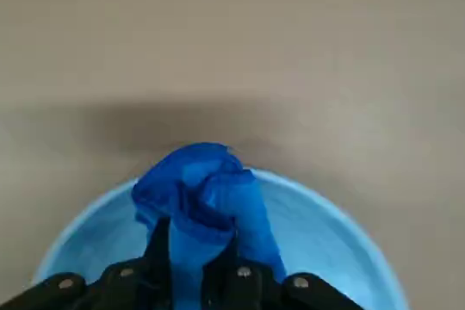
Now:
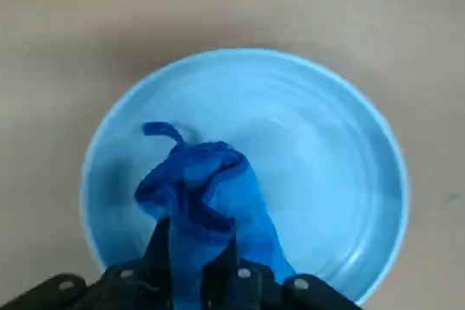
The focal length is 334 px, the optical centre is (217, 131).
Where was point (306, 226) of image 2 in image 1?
out of view
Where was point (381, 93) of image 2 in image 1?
[382, 228]
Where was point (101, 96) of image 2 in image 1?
[74, 191]
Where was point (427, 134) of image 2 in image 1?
[434, 282]
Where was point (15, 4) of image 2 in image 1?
[3, 84]
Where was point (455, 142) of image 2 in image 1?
out of view
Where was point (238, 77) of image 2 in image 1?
hidden
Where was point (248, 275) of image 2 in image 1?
on the gripper
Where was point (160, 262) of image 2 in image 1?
on the gripper
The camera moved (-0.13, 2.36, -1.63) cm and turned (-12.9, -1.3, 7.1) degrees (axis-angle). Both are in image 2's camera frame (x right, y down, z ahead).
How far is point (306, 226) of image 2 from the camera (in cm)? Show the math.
In image 1: out of view, so can't triangulate
Estimated depth ≈ 22.0 cm
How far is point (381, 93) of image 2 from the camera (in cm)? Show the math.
In image 1: (382, 228)
Lens distortion: small
With the camera's turn undone = (382, 228) rotated by (12.9, 1.3, -7.1) degrees = (392, 130)
Parallax in y = 130 - 93 = 37 px
Pixels from centre = 130 - 131 = -1 px
Depth = (focal length · move down - pixels from centre · move ahead) / parallax = (334 · 2.36 - (-1) · (-1.63)) / 37 = (788.24 - 1.63) / 37 = 786.61 / 37 = 21.3 cm
